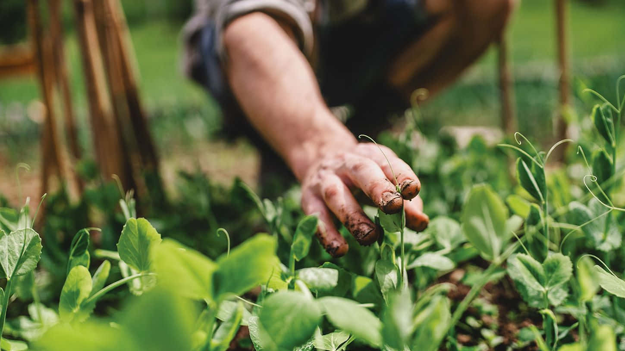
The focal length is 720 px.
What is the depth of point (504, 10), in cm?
155.2
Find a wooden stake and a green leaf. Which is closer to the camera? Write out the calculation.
Wooden stake: pixel (506, 88), depth ≈ 136.3 cm
Green leaf: pixel (428, 332), depth ≈ 50.8 cm
Comparison: 50.8 < 136.3
Answer: green leaf
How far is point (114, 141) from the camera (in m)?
1.177
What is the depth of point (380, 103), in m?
1.721
